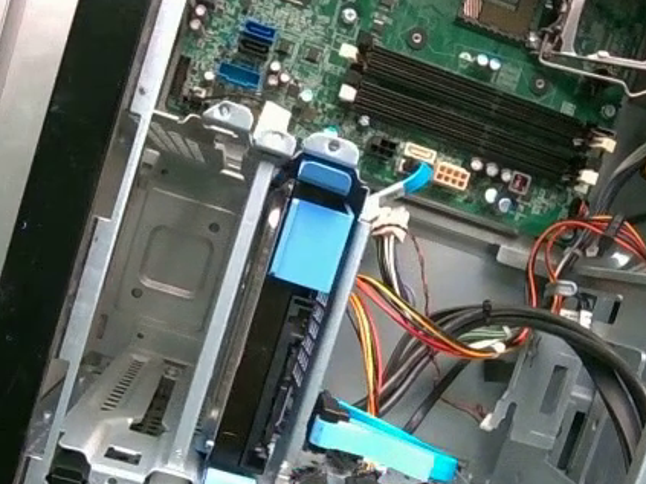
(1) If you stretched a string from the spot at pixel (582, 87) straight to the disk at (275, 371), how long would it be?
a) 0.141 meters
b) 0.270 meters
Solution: b
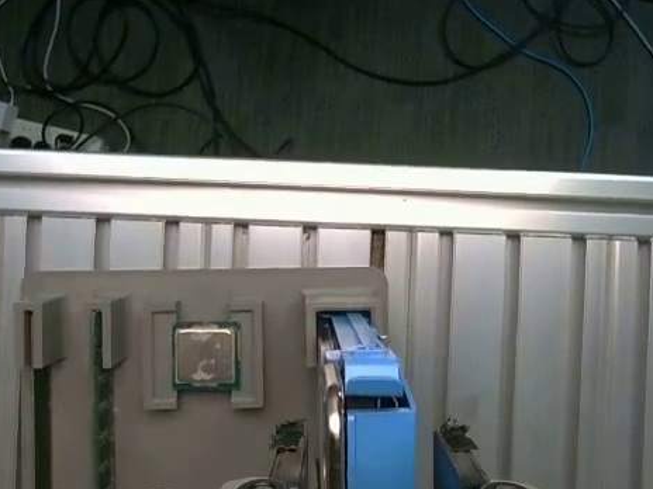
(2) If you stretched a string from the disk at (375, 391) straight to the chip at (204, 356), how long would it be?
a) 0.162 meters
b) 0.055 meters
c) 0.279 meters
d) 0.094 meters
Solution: a
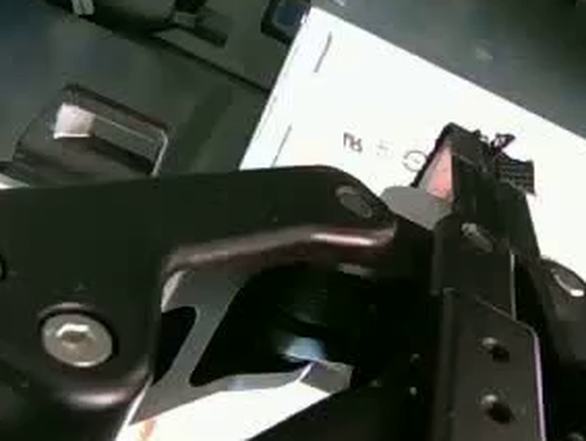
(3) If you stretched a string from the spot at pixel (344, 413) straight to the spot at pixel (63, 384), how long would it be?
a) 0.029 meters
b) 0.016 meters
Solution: a
